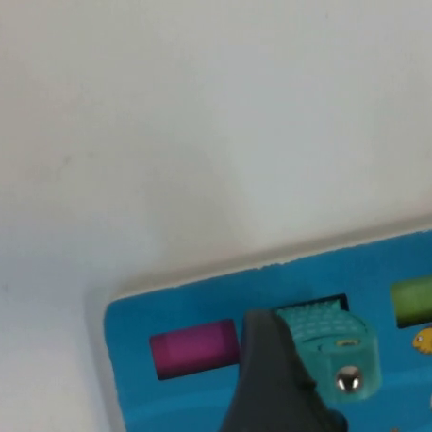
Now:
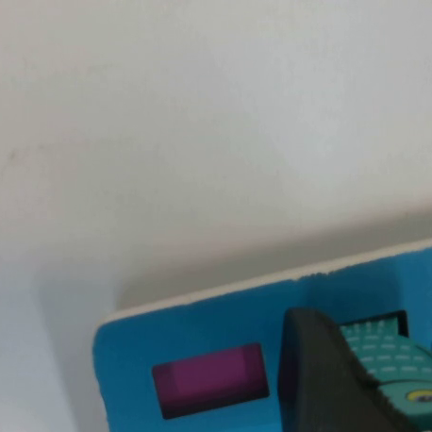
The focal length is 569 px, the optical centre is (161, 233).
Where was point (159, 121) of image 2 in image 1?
[182, 136]
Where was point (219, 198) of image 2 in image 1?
[227, 199]
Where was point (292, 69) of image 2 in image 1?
[288, 100]
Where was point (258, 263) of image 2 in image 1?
[257, 253]
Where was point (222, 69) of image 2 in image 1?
[232, 98]
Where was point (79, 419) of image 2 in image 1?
[106, 376]
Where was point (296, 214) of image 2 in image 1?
[288, 215]
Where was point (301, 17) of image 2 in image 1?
[296, 60]
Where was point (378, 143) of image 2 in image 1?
[355, 161]
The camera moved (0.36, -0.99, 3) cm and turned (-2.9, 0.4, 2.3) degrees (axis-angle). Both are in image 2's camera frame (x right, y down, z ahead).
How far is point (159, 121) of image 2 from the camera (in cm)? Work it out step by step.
In image 1: (182, 136)
Lens distortion: small
Without the rotation = (182, 136) rotated by (2.9, -0.4, -2.3) degrees = (174, 105)
Parallax in y = 105 - 121 = -16 px
Pixels from centre = 105 - 233 = -128 px
Depth = (focal length * move down - pixels from centre * move ahead) / parallax = (569 * (-0.99) - (-128) * 3) / (-16) = (-563.31 - (-384)) / (-16) = -179.31 / (-16) = 11.2 cm
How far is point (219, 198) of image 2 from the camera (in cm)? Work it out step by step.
In image 1: (227, 199)
Lens distortion: small
Without the rotation = (227, 199) rotated by (2.9, -0.4, -2.3) degrees = (221, 167)
Parallax in y = 167 - 198 = -31 px
Pixels from centre = 167 - 233 = -66 px
Depth = (focal length * move down - pixels from centre * move ahead) / parallax = (569 * (-0.99) - (-66) * 3) / (-31) = (-563.31 - (-198)) / (-31) = -365.31 / (-31) = 11.8 cm
